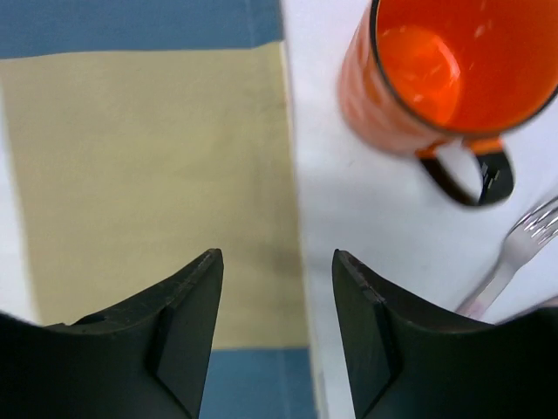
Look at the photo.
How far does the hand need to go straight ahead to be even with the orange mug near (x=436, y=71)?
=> 12.1 centimeters in the pointing direction.
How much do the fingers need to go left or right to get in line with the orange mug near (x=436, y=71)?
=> Maybe 9.8 centimeters to the right.
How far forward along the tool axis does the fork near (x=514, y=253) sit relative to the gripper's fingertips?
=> Still 4.6 centimeters.
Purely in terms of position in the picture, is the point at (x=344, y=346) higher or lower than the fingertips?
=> The point at (x=344, y=346) is lower in the picture.
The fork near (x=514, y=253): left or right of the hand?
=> The fork near (x=514, y=253)? right.
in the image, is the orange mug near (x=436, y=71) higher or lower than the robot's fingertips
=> The orange mug near (x=436, y=71) is higher in the image.
